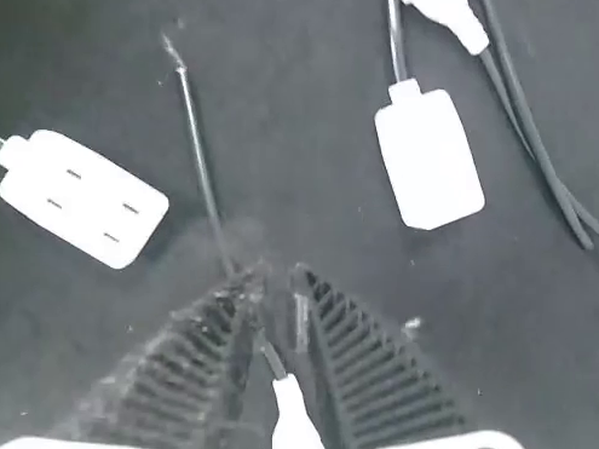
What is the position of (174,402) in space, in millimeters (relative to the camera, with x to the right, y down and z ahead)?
(-20, 29, 91)

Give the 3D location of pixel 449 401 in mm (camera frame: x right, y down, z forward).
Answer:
(24, 29, 89)

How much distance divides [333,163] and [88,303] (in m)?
0.109

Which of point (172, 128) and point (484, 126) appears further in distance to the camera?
point (484, 126)

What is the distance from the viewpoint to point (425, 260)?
0.780ft

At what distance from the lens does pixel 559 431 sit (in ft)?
0.855

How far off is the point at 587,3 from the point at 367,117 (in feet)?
0.374

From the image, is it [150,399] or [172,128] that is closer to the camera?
[150,399]

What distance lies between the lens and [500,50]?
230 mm

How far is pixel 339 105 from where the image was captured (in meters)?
0.222

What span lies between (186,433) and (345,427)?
0.024 metres

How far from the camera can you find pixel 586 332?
0.846 feet

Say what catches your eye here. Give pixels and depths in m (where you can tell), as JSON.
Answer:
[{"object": "smooth white oblong block", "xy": [427, 156], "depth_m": 0.216}, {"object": "slotted white socket block", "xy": [80, 196], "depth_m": 0.191}, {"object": "thin black cord", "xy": [206, 173]}]

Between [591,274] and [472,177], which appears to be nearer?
[472,177]

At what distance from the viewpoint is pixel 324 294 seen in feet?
0.395

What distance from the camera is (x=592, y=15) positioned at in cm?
23.9

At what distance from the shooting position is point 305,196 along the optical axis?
0.224 metres

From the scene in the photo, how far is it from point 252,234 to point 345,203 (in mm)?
41
